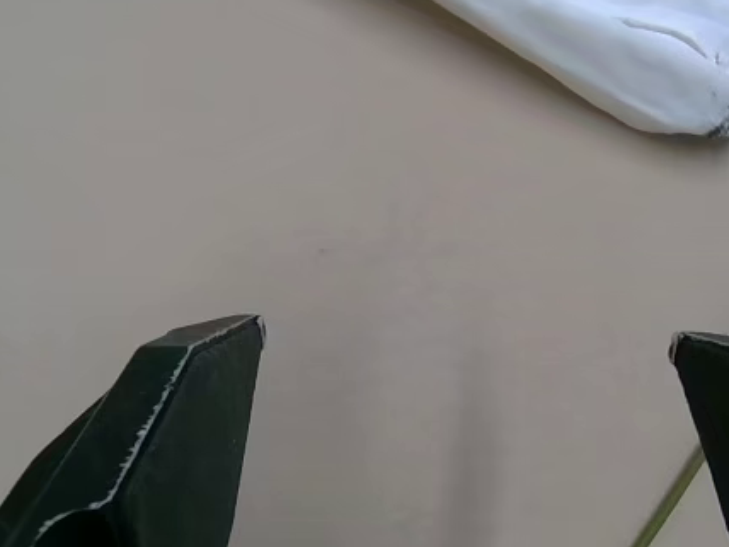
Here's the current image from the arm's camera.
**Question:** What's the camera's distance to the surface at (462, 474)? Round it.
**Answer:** About 19 cm.

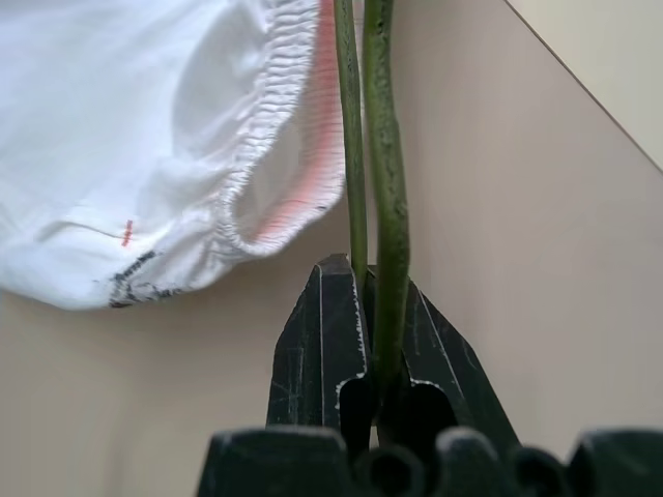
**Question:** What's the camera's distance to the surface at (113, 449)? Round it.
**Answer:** About 18 cm.

